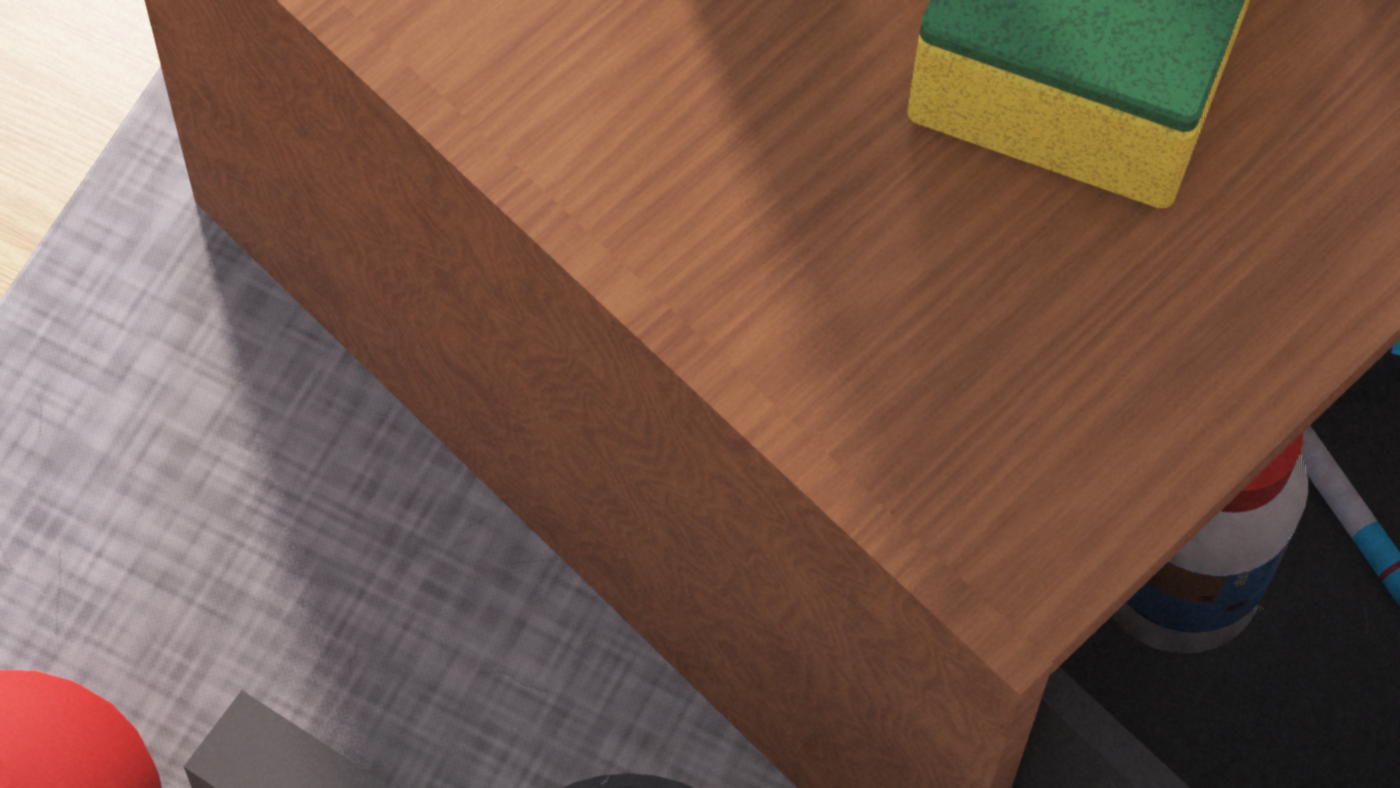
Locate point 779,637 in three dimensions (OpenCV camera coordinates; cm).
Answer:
(1.8, 5.6, 75.7)

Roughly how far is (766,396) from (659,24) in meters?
0.093

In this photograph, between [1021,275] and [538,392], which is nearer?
[1021,275]

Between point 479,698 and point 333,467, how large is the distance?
75 millimetres

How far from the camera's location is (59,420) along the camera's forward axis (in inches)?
34.24

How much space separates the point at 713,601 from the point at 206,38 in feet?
0.590

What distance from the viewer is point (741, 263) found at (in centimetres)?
69.9

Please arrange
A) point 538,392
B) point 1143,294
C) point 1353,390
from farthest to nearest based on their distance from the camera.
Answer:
1. point 1353,390
2. point 538,392
3. point 1143,294

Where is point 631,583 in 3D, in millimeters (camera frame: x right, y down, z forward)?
(-17, 47, 821)

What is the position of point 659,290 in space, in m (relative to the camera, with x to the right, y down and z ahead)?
(-0.009, -0.022, 0.696)

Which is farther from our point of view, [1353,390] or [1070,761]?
[1353,390]

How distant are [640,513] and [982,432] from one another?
0.387 feet

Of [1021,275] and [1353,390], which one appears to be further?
[1353,390]

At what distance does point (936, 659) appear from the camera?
0.683 m

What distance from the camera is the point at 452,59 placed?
0.719 meters

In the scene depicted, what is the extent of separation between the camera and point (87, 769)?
0.766 m

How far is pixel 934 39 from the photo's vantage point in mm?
680

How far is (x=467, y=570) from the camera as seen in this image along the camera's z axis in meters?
0.854

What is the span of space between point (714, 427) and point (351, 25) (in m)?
0.122

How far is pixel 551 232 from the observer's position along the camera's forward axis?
2.300ft

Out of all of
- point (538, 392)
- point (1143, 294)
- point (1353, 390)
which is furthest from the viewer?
point (1353, 390)

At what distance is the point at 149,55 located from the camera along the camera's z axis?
1744mm

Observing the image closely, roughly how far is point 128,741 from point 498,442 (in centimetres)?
11.9
